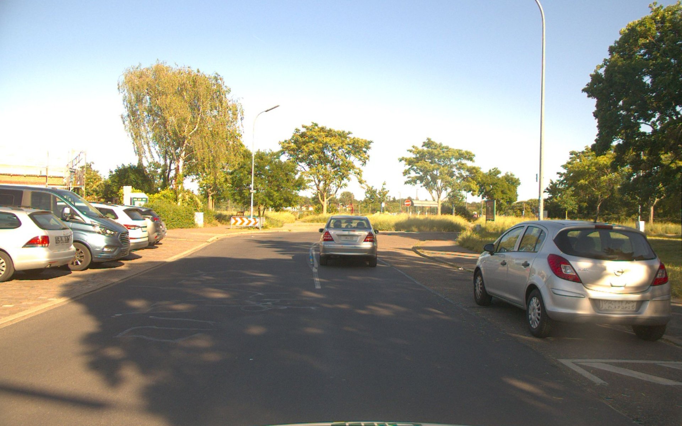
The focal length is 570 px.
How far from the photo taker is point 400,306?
31.5ft

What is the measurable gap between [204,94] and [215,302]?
33749 millimetres

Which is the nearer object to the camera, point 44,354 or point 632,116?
point 44,354

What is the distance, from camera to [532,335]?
749 cm

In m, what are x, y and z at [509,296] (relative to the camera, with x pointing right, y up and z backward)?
(2.38, -1.21, -8.37)

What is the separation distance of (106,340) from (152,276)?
692cm

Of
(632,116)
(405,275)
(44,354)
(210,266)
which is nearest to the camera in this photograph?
(44,354)

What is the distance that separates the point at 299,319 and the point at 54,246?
681 cm

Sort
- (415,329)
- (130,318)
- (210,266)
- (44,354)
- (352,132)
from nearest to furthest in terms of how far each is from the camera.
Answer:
(44,354)
(415,329)
(130,318)
(210,266)
(352,132)

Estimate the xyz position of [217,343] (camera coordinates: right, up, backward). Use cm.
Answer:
(-151, -149, -669)

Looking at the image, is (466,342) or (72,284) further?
(72,284)

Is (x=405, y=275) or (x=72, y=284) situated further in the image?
(x=405, y=275)

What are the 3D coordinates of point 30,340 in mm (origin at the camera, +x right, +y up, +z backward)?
(-3750, -1479, -6811)

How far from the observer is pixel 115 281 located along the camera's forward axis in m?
12.8

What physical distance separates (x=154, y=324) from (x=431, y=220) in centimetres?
4757

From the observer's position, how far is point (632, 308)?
23.1 ft

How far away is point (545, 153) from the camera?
18.7m

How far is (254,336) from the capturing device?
700cm

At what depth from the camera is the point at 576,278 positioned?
23.2 feet

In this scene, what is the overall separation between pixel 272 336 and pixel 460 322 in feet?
9.32

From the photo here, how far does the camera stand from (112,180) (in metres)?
52.6

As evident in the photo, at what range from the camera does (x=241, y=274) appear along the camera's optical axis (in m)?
14.0

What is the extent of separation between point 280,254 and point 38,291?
1061cm
